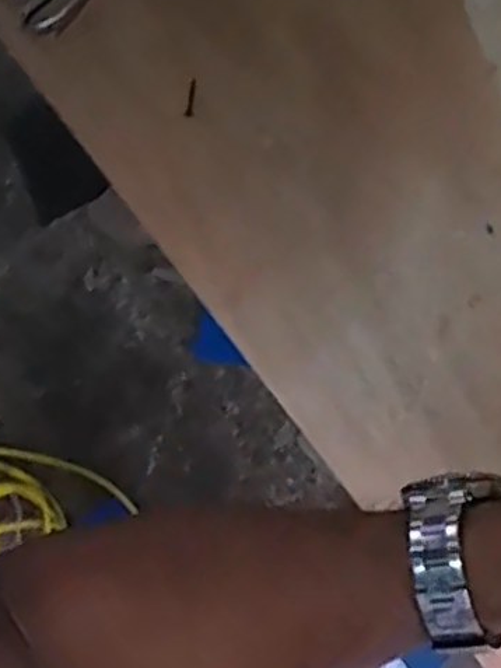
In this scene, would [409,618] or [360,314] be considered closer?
[409,618]

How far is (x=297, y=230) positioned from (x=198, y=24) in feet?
0.700

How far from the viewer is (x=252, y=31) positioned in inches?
27.58

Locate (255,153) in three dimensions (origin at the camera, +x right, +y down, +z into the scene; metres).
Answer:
(0.004, -0.154, 0.682)

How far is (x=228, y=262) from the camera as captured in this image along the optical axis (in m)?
0.658

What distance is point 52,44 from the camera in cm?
71.3

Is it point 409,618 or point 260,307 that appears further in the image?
point 260,307

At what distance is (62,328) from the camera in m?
1.378

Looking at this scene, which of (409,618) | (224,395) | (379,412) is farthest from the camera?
(224,395)

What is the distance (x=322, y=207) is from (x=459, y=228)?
114 mm

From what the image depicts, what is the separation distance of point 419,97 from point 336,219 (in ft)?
0.436

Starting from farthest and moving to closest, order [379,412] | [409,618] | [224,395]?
1. [224,395]
2. [379,412]
3. [409,618]

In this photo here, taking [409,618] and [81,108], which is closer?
[409,618]

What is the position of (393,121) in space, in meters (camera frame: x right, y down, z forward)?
(0.123, -0.183, 0.677)

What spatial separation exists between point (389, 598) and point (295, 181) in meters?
0.439

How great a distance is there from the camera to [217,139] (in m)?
0.683

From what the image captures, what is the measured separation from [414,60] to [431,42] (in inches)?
0.90

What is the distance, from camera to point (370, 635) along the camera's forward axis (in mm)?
306

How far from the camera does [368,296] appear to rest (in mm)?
649

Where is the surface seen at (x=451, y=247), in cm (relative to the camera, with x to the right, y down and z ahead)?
(16.1, -6.9, 64.1)

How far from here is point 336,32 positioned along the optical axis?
697 mm

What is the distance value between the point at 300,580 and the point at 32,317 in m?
1.145

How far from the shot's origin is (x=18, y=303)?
4.535 ft
